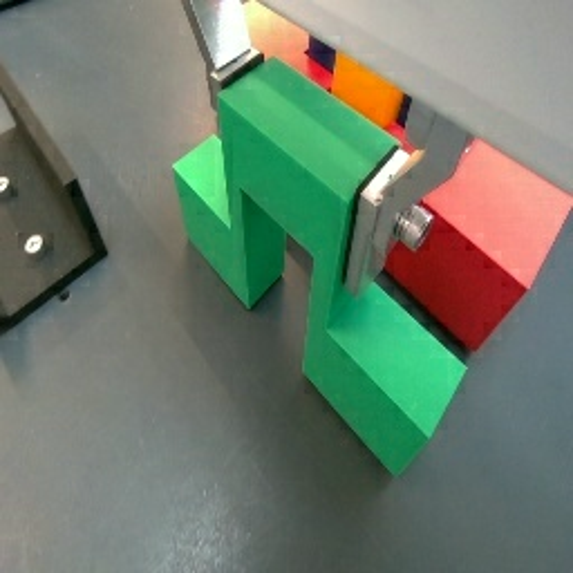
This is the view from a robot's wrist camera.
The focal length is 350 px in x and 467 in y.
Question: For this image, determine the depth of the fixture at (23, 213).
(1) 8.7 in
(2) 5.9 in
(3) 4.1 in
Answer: 1

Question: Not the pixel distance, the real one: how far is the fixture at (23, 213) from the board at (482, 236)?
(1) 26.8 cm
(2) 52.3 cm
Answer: 1

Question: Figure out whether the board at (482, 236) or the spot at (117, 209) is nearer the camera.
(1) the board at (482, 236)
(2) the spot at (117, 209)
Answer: 1

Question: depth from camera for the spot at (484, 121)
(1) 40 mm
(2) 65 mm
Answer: 2

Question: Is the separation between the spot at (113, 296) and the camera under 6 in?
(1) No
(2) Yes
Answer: 1

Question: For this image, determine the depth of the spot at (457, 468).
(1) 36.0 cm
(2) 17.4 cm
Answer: 2

